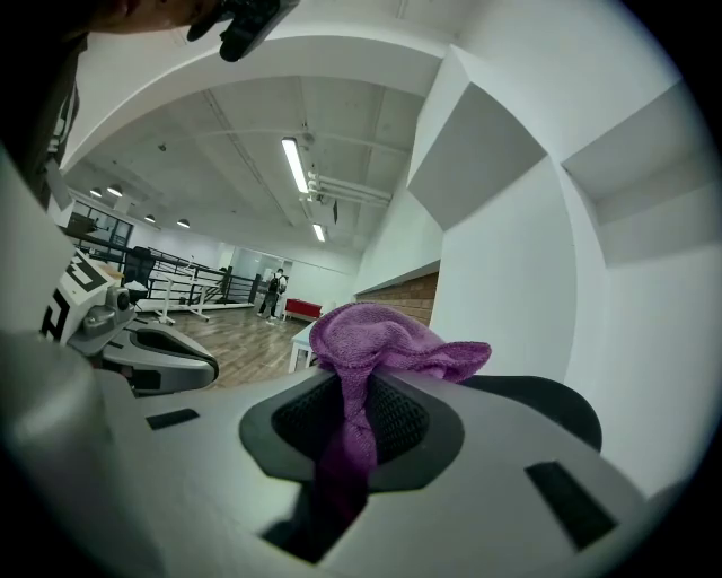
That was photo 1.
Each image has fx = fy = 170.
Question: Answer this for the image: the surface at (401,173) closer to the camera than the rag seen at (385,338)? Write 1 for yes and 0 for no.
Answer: 0

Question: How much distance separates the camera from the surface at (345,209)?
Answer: 3.40 m.

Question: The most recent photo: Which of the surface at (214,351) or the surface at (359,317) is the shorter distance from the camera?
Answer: The surface at (359,317).

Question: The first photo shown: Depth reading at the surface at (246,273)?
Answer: 4.50 m.

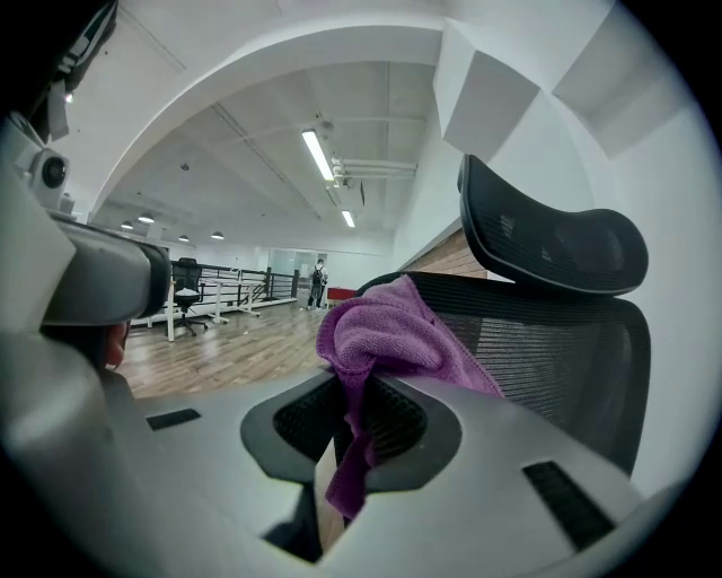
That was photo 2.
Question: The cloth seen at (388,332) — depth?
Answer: 0.10 m.

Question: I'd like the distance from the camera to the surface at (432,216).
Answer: 1.42 m.

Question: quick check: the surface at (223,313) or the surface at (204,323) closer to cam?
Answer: The surface at (204,323).

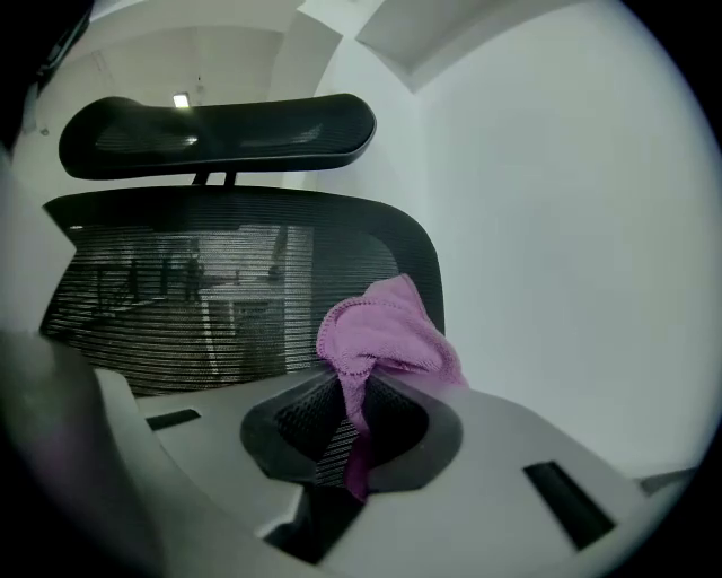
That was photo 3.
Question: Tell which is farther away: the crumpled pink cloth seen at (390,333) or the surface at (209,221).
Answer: The surface at (209,221).

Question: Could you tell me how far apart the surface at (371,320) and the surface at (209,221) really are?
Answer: 0.17 m.

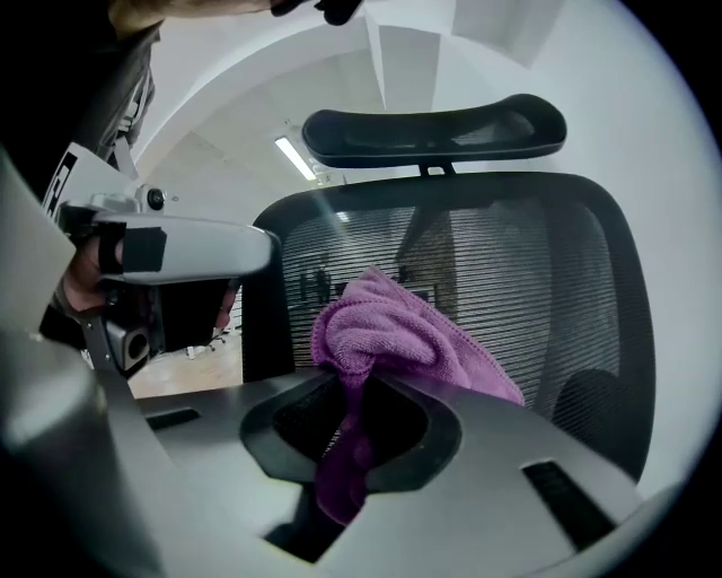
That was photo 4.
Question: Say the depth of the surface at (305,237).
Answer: 0.19 m.

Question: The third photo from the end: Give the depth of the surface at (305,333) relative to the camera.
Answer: 2.80 m.

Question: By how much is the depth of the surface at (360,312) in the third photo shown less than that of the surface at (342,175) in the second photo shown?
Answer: 2.50 m.

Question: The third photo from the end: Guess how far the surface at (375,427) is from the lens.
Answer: 0.09 m.

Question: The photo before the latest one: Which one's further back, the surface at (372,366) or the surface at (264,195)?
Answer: The surface at (264,195).

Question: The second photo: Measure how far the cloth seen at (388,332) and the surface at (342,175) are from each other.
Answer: 3.12 m.

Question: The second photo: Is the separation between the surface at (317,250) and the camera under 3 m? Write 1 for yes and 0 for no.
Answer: 0

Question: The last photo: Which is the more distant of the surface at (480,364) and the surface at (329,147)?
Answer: The surface at (329,147).

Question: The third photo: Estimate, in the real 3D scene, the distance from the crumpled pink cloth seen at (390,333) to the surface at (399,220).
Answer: 0.14 m.

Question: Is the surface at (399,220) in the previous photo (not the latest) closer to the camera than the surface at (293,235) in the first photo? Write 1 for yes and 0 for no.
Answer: 1

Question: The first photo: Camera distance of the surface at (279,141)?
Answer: 2.03 m.

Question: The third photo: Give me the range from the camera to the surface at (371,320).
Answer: 0.10 m.

